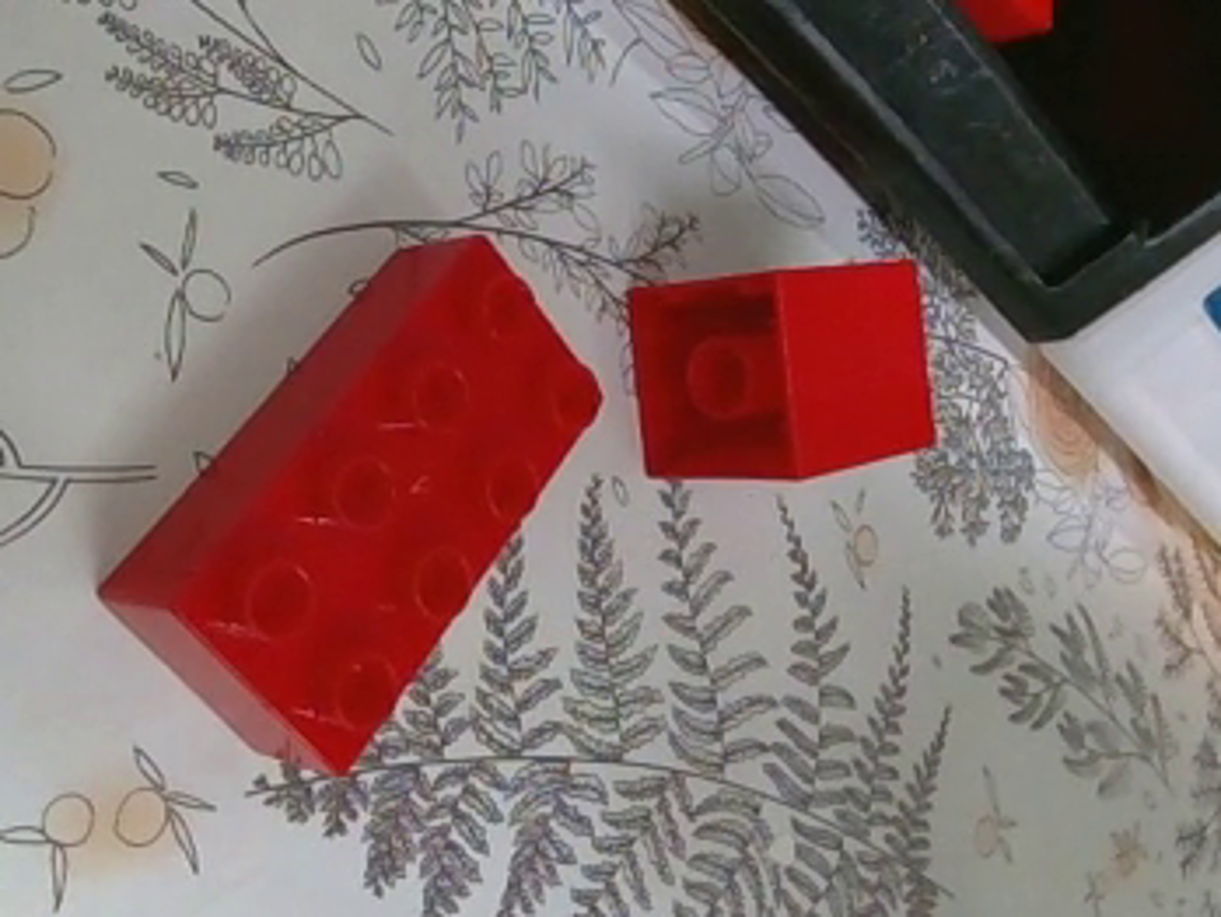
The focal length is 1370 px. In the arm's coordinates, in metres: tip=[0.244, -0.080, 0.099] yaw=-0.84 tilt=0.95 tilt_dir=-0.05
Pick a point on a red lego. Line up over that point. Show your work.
Red lego: at (306, 579)
Going straight down, the gripper lands at: (53, 672)
Error right in the image ~ 0.017 m
Error up in the image ~ 0.010 m
Image right, in the arm's axes = (cos(yaw), sin(yaw)) = (cos(-0.84), sin(-0.84)) = (0.667, -0.745)
Image up, in the arm's axes = (-sin(yaw), cos(yaw)) = (0.745, 0.667)
Move = error right * image right + error up * image up = 0.017 * (0.667, -0.745) + 0.010 * (0.745, 0.667) = (0.019, -0.006) m
Target = tip + move = (0.244, -0.080) + (0.019, -0.006) = (0.263, -0.086) m
Distance to move = sqrt(0.019**2 + (-0.006)**2) = 0.01992 m
Lined up already (within 0.02 m)? 0.01992 < 0.02, so yes
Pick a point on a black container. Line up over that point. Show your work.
Black container: at (1166, 78)
Going straight down, the gripper lands at: (53, 672)
Error right in the image ~ 0.192 m
Error up in the image ~ 0.098 m
Image right, in the arm's axes = (cos(yaw), sin(yaw)) = (cos(-0.84), sin(-0.84)) = (0.667, -0.745)
Image up, in the arm's axes = (-sin(yaw), cos(yaw)) = (0.745, 0.667)
Move = error right * image right + error up * image up = 0.192 * (0.667, -0.745) + 0.098 * (0.745, 0.667) = (0.201, -0.078) m
Target = tip + move = (0.244, -0.080) + (0.201, -0.078) = (0.445, -0.158) m
Distance to move = sqrt(0.201**2 + (-0.078)**2) = 0.216 m
Lined up already (within 0.02 m)? 0.216 >= 0.02, so no
